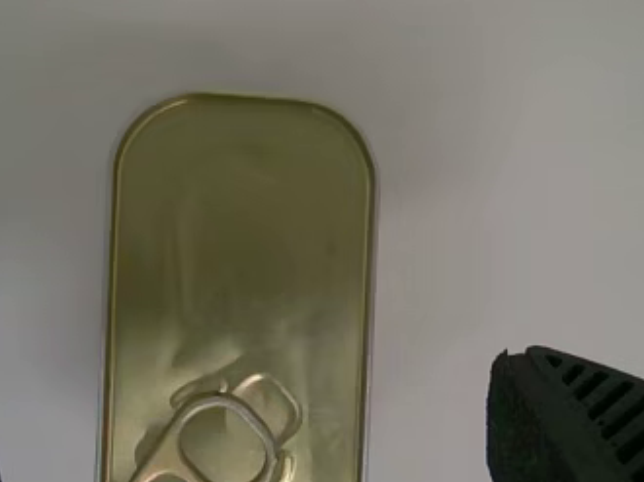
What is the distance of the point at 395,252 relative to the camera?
0.703 ft

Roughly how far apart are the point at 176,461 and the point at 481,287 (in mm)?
102

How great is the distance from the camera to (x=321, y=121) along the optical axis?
16.5cm

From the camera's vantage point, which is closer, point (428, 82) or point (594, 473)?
point (594, 473)

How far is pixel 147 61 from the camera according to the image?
211 millimetres

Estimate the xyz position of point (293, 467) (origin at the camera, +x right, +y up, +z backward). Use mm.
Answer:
(-6, -48, -159)

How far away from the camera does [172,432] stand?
156mm

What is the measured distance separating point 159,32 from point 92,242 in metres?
0.060

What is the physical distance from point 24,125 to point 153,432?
0.096m

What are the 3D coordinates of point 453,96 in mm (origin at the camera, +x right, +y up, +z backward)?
(36, 40, -221)

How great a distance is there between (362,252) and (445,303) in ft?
0.193

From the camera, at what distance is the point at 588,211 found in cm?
22.3

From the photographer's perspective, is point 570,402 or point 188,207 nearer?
point 570,402

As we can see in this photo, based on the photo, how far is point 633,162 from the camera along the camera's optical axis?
226 millimetres

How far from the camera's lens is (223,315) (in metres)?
0.160

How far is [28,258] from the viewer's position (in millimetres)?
201

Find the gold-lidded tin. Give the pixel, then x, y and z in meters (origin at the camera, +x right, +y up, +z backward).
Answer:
[244,246], at (-0.016, -0.001, -0.161)
